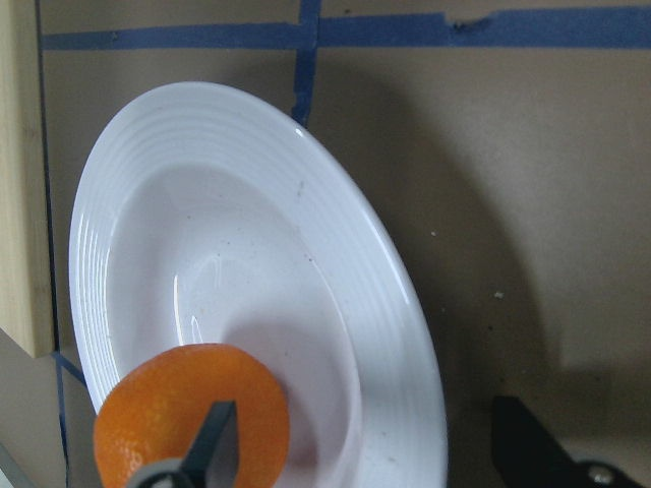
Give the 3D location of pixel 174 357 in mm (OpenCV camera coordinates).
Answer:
(-61, 45, 189)

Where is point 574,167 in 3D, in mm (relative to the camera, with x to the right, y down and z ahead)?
(67, -21, 128)

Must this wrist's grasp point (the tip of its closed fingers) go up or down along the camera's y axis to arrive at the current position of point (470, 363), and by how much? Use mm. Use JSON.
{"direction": "up", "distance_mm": 18}

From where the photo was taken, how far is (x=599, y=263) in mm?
128

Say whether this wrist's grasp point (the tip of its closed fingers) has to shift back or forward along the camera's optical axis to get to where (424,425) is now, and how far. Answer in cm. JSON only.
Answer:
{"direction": "back", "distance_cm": 2.9}

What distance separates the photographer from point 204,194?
19.7 centimetres

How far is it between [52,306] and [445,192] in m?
0.338

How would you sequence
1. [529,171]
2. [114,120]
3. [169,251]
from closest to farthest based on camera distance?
[529,171] < [114,120] < [169,251]

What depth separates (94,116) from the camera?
11.11 inches

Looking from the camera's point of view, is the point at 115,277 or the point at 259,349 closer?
the point at 259,349

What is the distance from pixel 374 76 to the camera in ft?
0.527

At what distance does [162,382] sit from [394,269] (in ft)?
0.338

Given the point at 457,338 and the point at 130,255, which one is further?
the point at 130,255

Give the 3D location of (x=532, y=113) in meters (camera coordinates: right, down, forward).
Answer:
(0.057, -0.037, 0.132)

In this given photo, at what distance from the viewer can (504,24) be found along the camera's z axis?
13.3 centimetres

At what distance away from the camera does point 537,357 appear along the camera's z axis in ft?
0.465

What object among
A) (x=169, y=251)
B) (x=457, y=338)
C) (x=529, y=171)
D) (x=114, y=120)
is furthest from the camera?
(x=169, y=251)

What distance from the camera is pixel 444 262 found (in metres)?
0.155

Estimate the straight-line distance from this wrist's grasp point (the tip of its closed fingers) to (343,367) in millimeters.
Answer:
21

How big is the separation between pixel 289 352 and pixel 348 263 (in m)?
0.077

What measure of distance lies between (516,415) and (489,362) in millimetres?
21

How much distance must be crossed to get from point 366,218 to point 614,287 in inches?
2.71

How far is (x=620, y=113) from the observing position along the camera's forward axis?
4.70 inches

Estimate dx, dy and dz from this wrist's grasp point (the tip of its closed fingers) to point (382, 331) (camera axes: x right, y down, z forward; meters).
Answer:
(0.004, -0.033, -0.025)

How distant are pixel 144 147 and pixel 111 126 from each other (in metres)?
0.022

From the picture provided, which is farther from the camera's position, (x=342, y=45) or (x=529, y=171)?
(x=342, y=45)

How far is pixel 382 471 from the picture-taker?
0.144 meters
